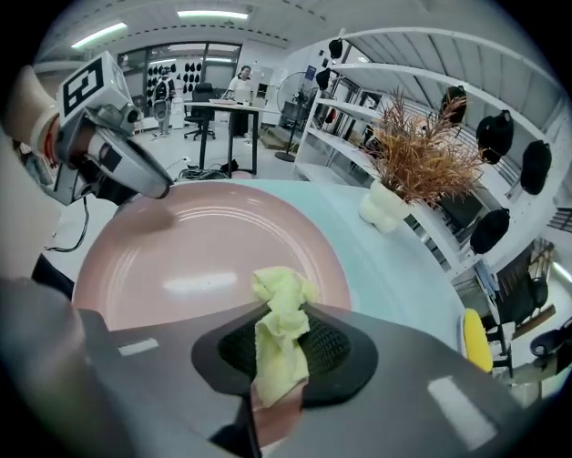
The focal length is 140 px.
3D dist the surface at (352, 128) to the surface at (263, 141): 413.8 cm
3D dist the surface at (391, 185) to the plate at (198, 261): 30.7 cm
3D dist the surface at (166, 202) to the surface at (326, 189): 30.0 cm
